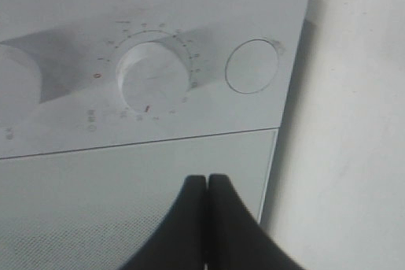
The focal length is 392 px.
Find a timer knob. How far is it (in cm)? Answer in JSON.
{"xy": [155, 78], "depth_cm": 20.2}
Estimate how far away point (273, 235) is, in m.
0.317
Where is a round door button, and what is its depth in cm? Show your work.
Pixel: (250, 67)
Endpoints: (251, 40), (251, 93)
Span in pixels = 93 - 40 = 53 px
True span ~ 3.4 cm
Depth = focal length * true span / span in pixels = 392 * 3.4 / 53 = 25.1 cm
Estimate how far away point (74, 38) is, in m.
0.197
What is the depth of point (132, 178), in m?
0.247
